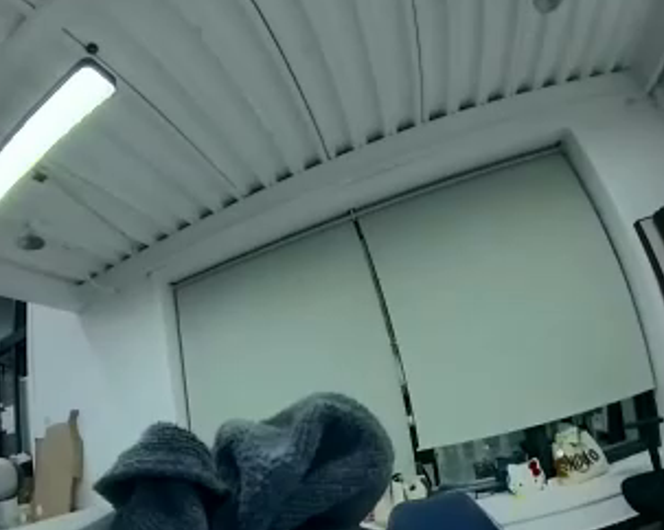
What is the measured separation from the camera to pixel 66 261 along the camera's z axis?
2.485 m

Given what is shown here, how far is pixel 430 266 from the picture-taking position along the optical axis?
2.544 m

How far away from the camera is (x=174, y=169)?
2167mm

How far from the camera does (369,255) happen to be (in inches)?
104.79

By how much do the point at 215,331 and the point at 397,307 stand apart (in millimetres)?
1487

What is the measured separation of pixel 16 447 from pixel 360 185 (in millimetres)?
5519

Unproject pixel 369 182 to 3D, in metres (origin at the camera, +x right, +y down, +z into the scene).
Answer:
(0.282, -0.602, 2.601)

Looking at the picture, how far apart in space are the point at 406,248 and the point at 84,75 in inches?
88.32

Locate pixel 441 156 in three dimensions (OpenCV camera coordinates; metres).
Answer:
(0.790, -0.771, 2.511)

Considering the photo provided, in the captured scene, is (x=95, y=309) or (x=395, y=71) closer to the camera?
(x=395, y=71)

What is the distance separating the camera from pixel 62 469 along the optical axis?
7.113ft

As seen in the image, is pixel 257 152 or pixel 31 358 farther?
pixel 31 358

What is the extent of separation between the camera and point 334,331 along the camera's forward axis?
251.1cm

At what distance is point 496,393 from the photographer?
2.166 metres

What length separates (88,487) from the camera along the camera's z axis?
7.074ft

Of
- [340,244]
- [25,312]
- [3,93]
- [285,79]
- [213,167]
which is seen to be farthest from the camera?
[25,312]

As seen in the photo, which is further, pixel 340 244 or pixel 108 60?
pixel 340 244

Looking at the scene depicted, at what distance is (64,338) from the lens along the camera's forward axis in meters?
2.813

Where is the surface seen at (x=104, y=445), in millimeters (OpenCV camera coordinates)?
(-2097, 1688, 2307)

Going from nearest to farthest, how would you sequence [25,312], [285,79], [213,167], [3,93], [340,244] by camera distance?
1. [3,93]
2. [285,79]
3. [213,167]
4. [340,244]
5. [25,312]

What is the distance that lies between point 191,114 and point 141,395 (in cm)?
230.2

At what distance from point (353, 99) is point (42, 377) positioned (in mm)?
4210

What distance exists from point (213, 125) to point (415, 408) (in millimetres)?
2263
